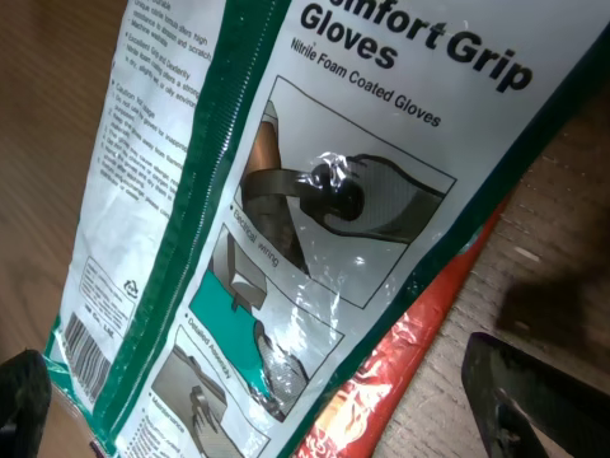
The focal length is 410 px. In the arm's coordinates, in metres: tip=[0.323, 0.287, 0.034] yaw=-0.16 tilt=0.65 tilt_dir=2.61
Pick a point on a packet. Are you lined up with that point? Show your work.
Packet: pixel (327, 127)
Spot straight below the gripper: (295, 339)
Offset right in the image ≈ 0.008 m
Offset up in the image ≈ 0.057 m
Image right, in the arm's axes = (cos(yaw), sin(yaw)) = (cos(-0.16), sin(-0.16)) = (0.987, -0.159)
Image up, in the arm's axes = (-sin(yaw), cos(yaw)) = (0.159, 0.987)
Move = offset right × image right + offset up × image up = 0.008 × (0.987, -0.159) + 0.057 × (0.159, 0.987) = (0.017, 0.055) m
Goal = tip + move = (0.323, 0.287) + (0.017, 0.055) = (0.340, 0.342) m
Distance to move = √(0.017² + 0.055²) = 0.058 m
Lined up (within 0.02 m)? 0.058 ≥ 0.02, so no
